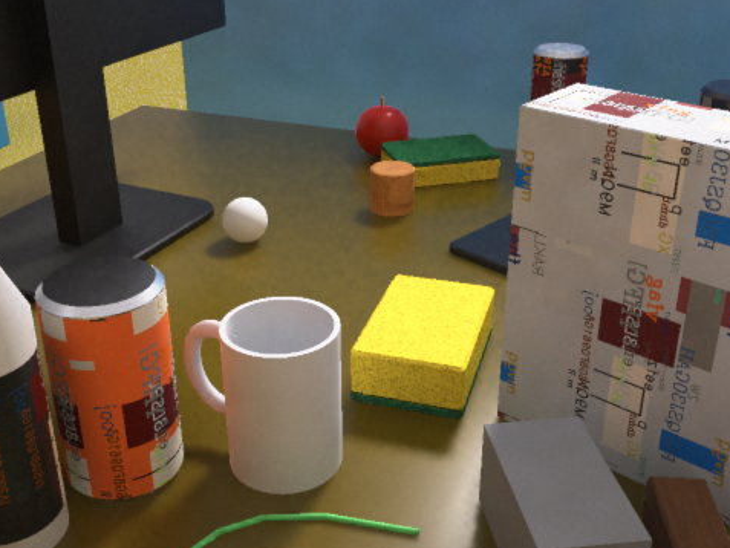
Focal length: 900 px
Input: How far is the cylinder at (392,189) away from pixel (361,306), in mm? No need to be exact.
Output: ~176 mm
Input: How far is pixel (57,251) away from the mug at (276,391), in mm? No need to be exact.
Output: ~367 mm
Input: How far is the sponge at (423,346) away from the block at (689,541), in mm? No need to be exact.
Output: ~196 mm
Input: How far is pixel (242,236) away from pixel (586,328), in mm? No need to be exact.
Output: ~367 mm
Input: How far is pixel (710,204) away from pixel (234,297), in mm? No need to be exact.
Output: ~388 mm
Input: Where along the depth axis is pixel (361,306), counting from the camera, in mm? No need to be exact.
Output: ~690 mm
